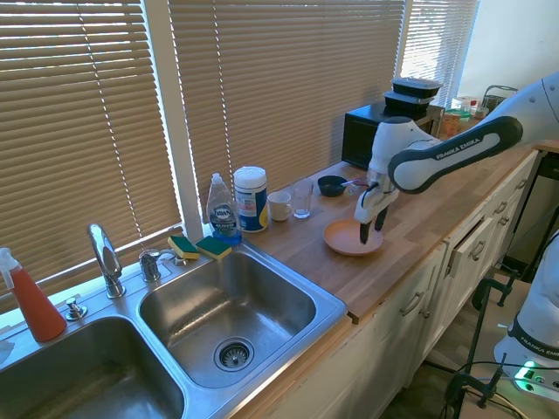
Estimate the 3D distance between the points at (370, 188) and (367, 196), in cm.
2.4
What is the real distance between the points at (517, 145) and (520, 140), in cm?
1.5
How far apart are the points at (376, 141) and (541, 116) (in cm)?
32.7
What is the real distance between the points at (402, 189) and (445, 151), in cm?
12.1
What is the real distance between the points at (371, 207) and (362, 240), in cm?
13.8
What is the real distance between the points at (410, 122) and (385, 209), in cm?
27.7
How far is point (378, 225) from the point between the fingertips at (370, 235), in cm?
4.2
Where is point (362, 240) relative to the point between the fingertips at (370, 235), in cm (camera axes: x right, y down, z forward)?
-3.4, 1.2, -3.5
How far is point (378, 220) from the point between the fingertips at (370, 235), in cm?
5.1
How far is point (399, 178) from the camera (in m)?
0.75
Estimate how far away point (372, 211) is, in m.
0.90
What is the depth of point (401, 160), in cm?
74.7
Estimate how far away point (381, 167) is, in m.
0.86
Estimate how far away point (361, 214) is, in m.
0.89
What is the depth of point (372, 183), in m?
0.90
